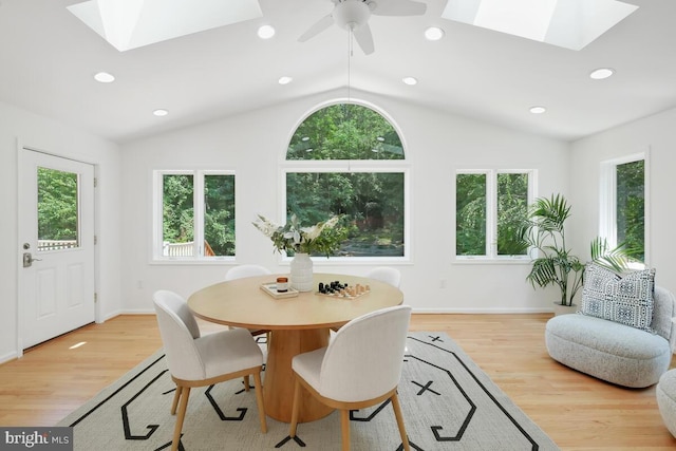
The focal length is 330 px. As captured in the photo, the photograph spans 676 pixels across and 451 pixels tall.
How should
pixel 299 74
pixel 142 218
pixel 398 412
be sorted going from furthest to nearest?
1. pixel 142 218
2. pixel 299 74
3. pixel 398 412

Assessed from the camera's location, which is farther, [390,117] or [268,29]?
[390,117]

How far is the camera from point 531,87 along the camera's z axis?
3.21 m

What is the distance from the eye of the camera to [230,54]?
2.93m

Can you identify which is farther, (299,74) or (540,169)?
(540,169)

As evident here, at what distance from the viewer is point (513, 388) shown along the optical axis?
2.44m

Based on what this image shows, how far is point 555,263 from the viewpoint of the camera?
13.0ft

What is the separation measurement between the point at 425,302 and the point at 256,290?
2.72 meters

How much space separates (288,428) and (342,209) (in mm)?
2981

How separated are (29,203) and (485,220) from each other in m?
5.12

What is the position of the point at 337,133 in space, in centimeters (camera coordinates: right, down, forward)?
(-1, -124, 445)

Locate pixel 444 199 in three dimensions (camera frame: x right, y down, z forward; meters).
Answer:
(1.40, -0.35, 4.34)

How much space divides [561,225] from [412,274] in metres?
1.88

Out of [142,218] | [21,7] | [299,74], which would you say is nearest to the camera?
[21,7]

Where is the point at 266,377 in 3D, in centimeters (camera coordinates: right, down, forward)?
(-45, 97, 210)

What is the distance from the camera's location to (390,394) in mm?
1634

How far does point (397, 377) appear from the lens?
1.66 metres

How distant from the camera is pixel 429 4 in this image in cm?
242

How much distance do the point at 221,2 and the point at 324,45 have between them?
103cm

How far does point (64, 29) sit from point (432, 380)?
3.60m

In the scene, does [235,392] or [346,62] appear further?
[346,62]

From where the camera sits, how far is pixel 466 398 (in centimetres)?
228

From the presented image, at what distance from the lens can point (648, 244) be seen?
320 cm
